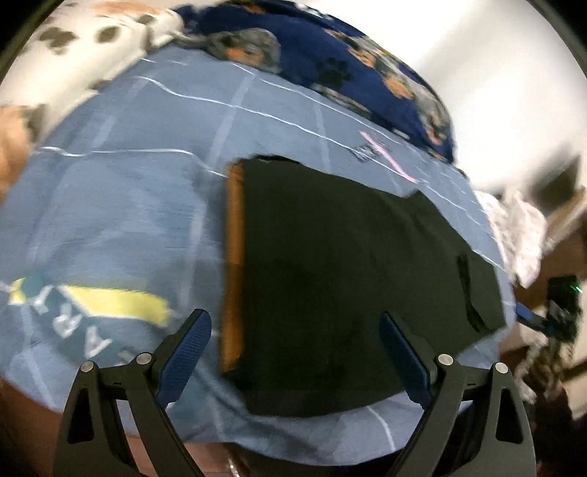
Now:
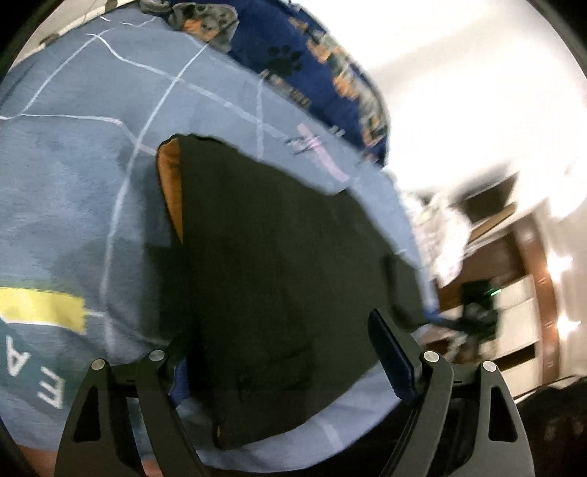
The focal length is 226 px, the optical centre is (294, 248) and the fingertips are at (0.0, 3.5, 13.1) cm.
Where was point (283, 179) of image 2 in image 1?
[349, 185]
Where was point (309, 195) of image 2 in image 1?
[375, 201]
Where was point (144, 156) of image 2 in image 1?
[217, 179]
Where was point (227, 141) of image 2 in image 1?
[292, 158]
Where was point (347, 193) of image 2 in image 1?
[417, 195]
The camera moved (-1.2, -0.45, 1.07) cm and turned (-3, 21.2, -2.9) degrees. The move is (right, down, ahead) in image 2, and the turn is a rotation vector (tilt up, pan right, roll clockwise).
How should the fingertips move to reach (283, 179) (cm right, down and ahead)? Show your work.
In image 1: (349, 185)
Lens distortion: too large to triangulate
Depth ≈ 19.0 cm
Right of the camera = (x - centre x) * depth / focal length = (283 - 294) * 19.0 / 226 = -0.9 cm
Down from the camera = (y - centre y) * depth / focal length = (179 - 248) * 19.0 / 226 = -5.8 cm
From the fingertips = (right, down, depth) - fingertips = (-0.9, -5.8, 19.0) - (0.0, 3.5, 13.1) = (-0.9, -9.3, 5.9) cm
Between the fingers? no
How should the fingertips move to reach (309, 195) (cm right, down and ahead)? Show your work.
In image 1: (375, 201)
Lens distortion: too large to triangulate
Depth ≈ 22.5 cm
Right of the camera = (x - centre x) * depth / focal length = (309 - 294) * 22.5 / 226 = 1.5 cm
Down from the camera = (y - centre y) * depth / focal length = (195 - 248) * 22.5 / 226 = -5.3 cm
From the fingertips = (right, down, depth) - fingertips = (1.5, -5.3, 22.5) - (0.0, 3.5, 13.1) = (1.5, -8.8, 9.4) cm
Between the fingers? no
